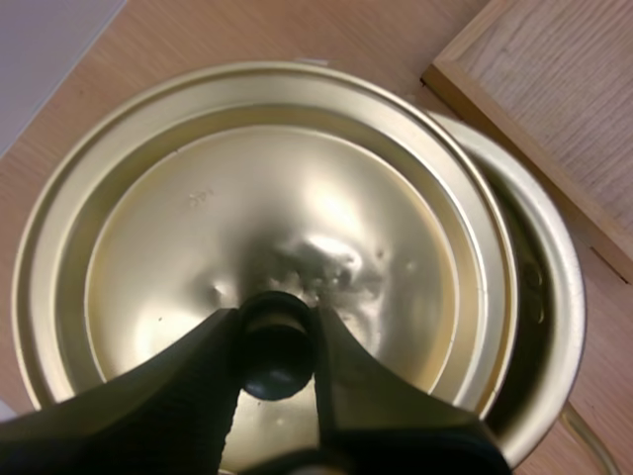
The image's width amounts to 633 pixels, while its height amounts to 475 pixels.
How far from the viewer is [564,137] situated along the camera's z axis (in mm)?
196

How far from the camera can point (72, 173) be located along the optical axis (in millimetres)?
121

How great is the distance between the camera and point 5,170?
222mm

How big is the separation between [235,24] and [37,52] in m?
0.11

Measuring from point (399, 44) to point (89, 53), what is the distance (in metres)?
0.17

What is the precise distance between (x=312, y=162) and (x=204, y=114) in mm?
38

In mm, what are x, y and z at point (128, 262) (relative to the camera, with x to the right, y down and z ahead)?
(-68, 9, 133)

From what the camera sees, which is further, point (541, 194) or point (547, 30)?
point (547, 30)

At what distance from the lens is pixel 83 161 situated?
0.12m

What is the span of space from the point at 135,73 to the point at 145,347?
15.7 centimetres

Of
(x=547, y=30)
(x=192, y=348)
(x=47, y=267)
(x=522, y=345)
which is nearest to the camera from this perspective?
(x=192, y=348)

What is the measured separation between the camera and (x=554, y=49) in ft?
0.63

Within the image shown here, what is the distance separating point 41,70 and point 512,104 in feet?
0.84

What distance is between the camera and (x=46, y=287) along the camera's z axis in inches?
4.87

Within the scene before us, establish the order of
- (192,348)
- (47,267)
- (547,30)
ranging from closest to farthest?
1. (192,348)
2. (47,267)
3. (547,30)

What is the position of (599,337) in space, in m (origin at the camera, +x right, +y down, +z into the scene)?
(0.154, 0.057, 0.212)

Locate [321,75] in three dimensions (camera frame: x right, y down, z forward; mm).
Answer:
(0, -50, 120)

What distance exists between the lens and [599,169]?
196 millimetres

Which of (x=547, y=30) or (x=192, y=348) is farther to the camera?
(x=547, y=30)

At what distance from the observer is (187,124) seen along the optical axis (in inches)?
4.88

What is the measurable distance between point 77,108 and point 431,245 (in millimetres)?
210

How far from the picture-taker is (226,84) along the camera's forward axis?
12.2cm

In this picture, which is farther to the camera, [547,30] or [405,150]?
[547,30]
